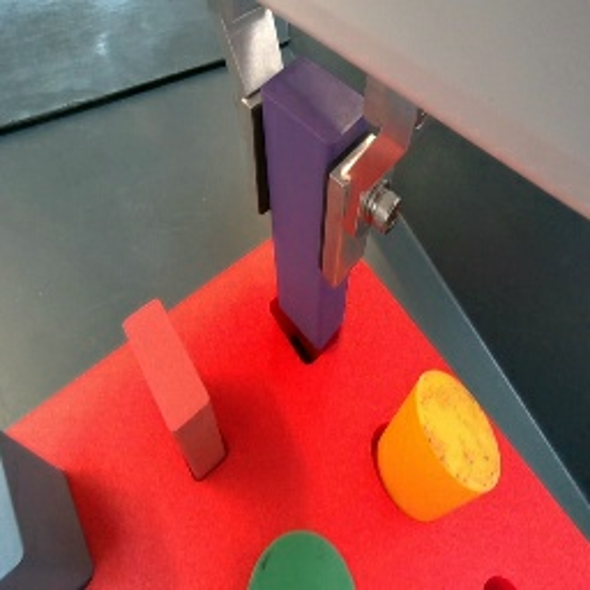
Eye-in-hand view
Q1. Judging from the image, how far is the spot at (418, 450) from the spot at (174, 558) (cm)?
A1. 10.4 cm

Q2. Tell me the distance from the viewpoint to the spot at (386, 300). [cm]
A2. 20.5 cm

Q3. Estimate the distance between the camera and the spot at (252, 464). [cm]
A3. 16.5 cm

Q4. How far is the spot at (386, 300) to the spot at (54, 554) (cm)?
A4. 17.1 cm

